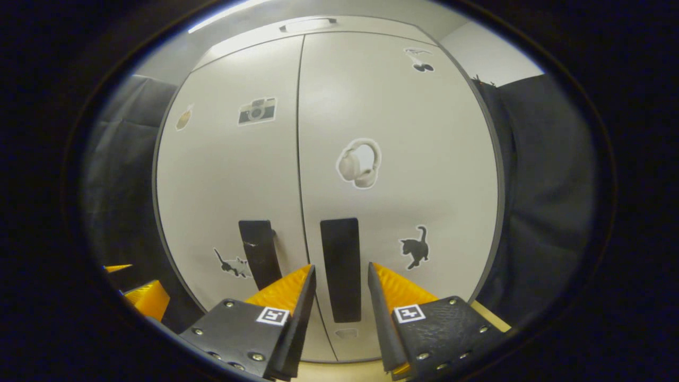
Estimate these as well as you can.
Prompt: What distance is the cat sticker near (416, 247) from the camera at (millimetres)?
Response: 166 mm

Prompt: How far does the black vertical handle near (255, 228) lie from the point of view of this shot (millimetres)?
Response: 135 mm

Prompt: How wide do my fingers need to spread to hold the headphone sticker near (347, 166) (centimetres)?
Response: 4.0 cm

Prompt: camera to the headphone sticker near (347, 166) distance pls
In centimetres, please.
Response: 16.1 cm

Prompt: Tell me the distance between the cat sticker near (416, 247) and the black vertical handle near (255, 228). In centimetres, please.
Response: 16.4 cm

